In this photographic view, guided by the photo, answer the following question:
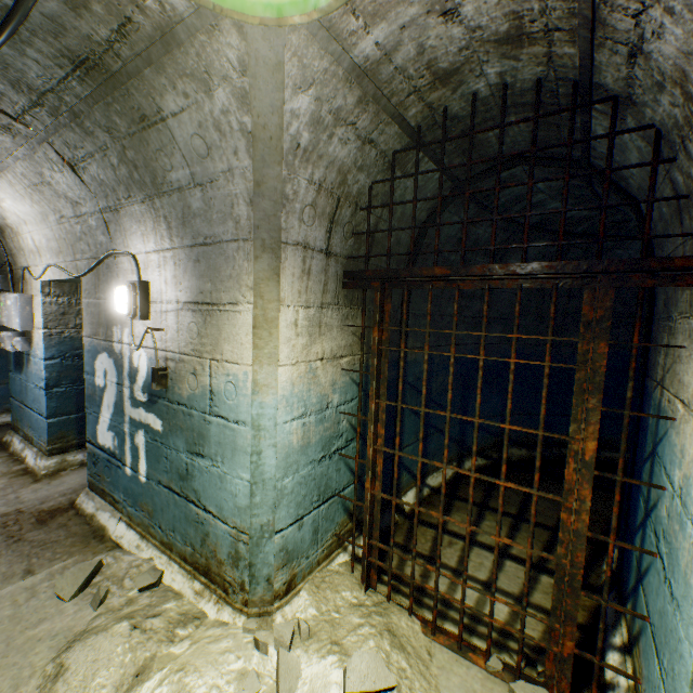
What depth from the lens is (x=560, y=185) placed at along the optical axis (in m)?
2.95

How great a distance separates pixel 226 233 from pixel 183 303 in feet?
1.99

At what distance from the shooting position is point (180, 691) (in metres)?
1.55

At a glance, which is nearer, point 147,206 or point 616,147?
point 616,147

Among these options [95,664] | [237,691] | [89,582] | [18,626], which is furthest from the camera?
[89,582]

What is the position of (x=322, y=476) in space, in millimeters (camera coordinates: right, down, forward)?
(-163, 872, 2314)

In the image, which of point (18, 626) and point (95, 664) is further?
point (18, 626)

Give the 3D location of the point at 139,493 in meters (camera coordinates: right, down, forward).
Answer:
(-1.61, 1.14, 2.69)

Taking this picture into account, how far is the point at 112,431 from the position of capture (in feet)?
9.52

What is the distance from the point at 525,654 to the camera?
1934 mm

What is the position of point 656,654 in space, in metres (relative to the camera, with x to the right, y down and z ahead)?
(1.22, 1.21, 1.36)

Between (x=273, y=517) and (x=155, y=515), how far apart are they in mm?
1195

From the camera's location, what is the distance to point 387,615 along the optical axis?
209cm

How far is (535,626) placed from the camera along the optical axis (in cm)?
217

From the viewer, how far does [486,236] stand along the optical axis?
381cm

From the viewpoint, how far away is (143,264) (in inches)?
96.0

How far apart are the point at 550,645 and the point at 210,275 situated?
8.62ft

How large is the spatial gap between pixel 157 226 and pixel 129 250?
456mm

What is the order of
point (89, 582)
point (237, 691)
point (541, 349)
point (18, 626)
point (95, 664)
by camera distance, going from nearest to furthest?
1. point (237, 691)
2. point (95, 664)
3. point (18, 626)
4. point (89, 582)
5. point (541, 349)

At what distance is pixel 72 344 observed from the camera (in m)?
3.96

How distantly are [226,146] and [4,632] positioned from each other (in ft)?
9.74

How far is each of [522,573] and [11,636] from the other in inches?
130

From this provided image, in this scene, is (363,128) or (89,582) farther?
(89,582)
